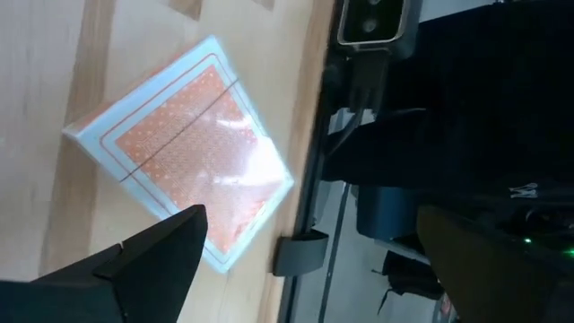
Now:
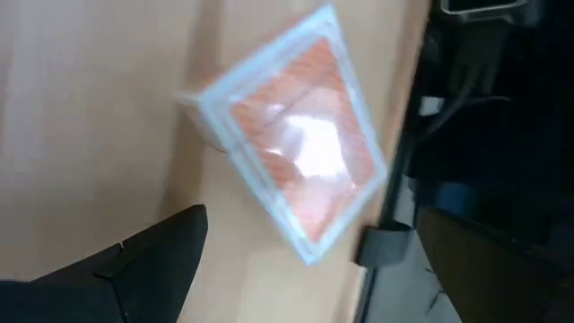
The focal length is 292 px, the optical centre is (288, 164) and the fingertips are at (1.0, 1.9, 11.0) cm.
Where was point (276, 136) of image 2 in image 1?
[169, 161]
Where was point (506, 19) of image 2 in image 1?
[387, 50]
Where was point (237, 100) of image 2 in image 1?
[122, 132]
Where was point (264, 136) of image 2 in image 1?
[155, 162]
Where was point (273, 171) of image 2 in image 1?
[170, 192]
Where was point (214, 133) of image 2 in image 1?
[101, 163]
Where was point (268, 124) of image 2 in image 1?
[158, 151]
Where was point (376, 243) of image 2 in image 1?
[293, 253]
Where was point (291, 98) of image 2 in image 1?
[181, 125]
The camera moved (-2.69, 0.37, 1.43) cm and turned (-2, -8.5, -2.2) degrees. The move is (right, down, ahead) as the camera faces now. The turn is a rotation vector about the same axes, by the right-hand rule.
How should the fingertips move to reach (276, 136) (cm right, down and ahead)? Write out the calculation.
Match in image 1: (169, 161)
Lens distortion: small
Without the rotation = (169, 161) rotated by (2, 8.5, 2.2) degrees = (217, 148)
Parallax in x = 217 - 276 = -59 px
Pixels from centre = 217 - 288 = -71 px
Depth = (focal length × move right - pixels from centre × move ahead) / parallax = (292 × (-2.69) - (-71) × 1.43) / (-59) = (-785.48 - (-101.53)) / (-59) = -683.95 / (-59) = 11.6 cm
Right of the camera = (x - centre x) × depth / focal length = (276 - 288) × 11.6 / 292 = -0.5 cm
Down from the camera = (y - centre y) × depth / focal length = (136 - 164) × 11.6 / 292 = -1.1 cm
Offset = (right, down, depth) - fingertips = (-0.5, -1.1, 11.6) - (1.0, 1.9, 11.0) = (-1.5, -3.0, 0.6) cm
Is that point where the fingertips would close? no
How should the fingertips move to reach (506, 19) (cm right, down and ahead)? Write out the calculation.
Match in image 1: (387, 50)
Lens distortion: small
Without the rotation = (387, 50) rotated by (2, 8.5, 2.2) degrees = (445, 35)
Parallax in x = 445 - 506 = -61 px
Pixels from centre = 445 - 288 = 157 px
Depth = (focal length × move right - pixels from centre × move ahead) / parallax = (292 × (-2.69) - 157 × 1.43) / (-61) = (-785.48 - 224.51) / (-61) = -1009.99 / (-61) = 16.6 cm
Right of the camera ≈ 12.6 cm
Down from the camera ≈ -8.4 cm
Offset = (right, down, depth) - fingertips = (12.6, -8.4, 16.6) - (1.0, 1.9, 11.0) = (11.6, -10.3, 5.6) cm
Is that point where the fingertips would close? no
